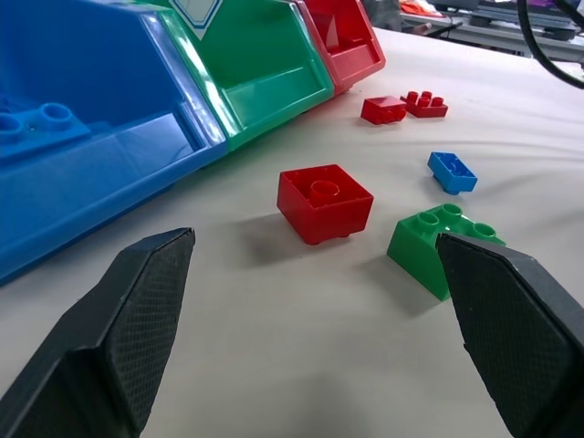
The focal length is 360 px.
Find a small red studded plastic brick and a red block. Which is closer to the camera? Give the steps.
Small red studded plastic brick: pixel (380, 109), depth ~ 28.4 cm
Red block: pixel (323, 203), depth ~ 16.1 cm
Depths: 16.1 < 28.4
Answer: red block
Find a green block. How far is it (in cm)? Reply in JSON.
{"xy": [412, 245], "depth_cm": 15.3}
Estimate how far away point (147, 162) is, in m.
0.139
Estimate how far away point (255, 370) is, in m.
0.112
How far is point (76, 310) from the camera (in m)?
0.062
